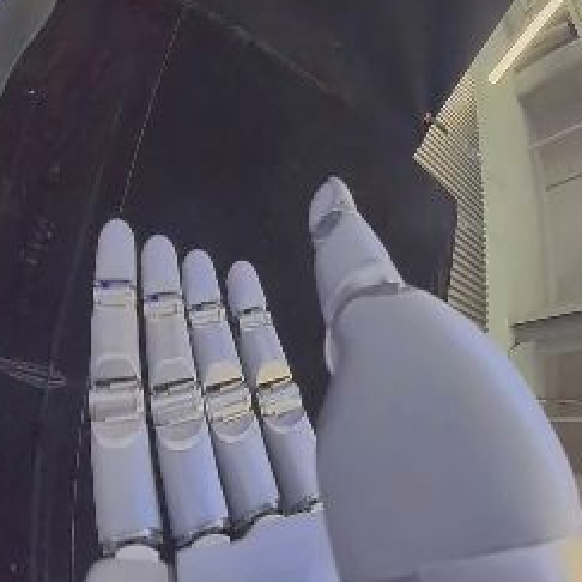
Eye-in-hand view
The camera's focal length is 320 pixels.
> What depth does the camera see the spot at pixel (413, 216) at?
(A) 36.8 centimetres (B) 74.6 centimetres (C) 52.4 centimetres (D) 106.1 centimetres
D
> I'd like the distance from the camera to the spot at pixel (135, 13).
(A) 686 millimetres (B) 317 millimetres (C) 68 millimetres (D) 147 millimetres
A
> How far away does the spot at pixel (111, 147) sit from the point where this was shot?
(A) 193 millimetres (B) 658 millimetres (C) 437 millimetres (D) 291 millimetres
B
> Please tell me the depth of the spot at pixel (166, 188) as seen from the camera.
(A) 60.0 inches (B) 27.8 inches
B
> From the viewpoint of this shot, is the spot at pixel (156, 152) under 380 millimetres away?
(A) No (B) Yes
A
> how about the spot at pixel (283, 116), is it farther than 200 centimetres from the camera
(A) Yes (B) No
B
